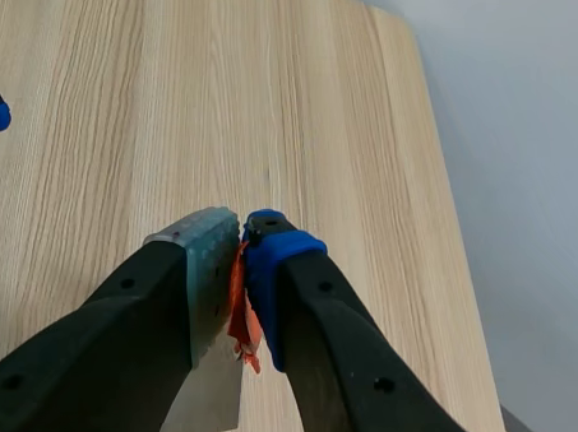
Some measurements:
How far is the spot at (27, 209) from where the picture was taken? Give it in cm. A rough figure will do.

I'd say 41 cm.

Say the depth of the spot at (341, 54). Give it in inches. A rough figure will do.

Looks like 26 in.

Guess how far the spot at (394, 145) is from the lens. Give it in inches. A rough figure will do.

Estimated at 25 in.

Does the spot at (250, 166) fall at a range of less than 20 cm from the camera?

No.

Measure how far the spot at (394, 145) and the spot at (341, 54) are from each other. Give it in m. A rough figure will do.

roughly 0.14 m

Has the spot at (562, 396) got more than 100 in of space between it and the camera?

No.

